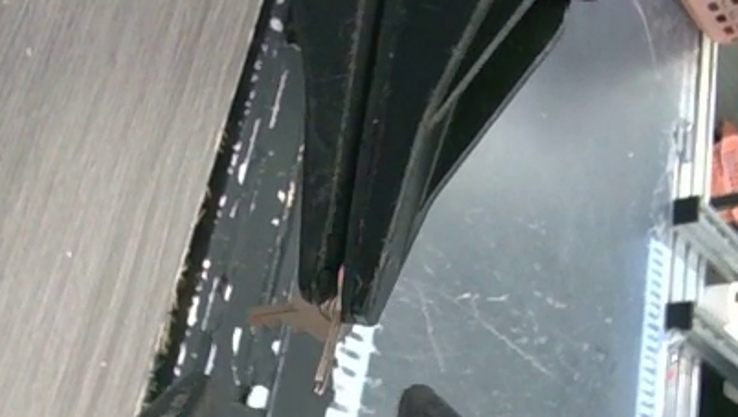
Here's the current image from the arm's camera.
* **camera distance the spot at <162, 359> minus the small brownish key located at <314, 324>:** 226 millimetres
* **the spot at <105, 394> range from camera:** 352 millimetres
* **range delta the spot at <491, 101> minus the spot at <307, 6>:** 39 millimetres
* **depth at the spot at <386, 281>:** 145 millimetres
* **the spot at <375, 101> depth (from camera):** 129 millimetres
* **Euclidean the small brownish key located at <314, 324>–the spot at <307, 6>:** 59 millimetres
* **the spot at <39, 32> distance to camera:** 365 millimetres
